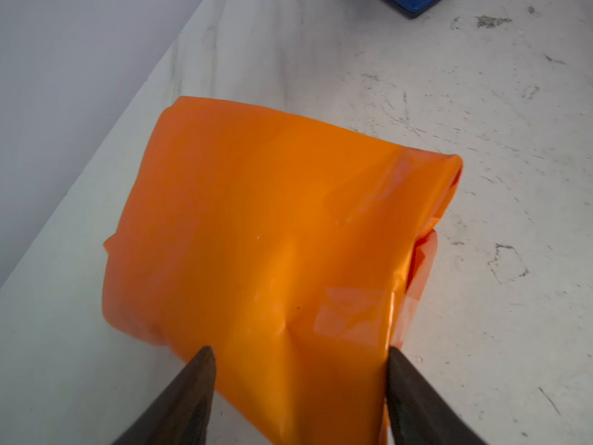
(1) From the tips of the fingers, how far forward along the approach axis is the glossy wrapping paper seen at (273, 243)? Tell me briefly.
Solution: 0.043m ahead.
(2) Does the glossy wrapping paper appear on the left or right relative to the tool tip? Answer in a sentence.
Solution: That's left.
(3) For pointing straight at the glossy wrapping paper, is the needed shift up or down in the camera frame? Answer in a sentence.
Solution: Nudge it up.
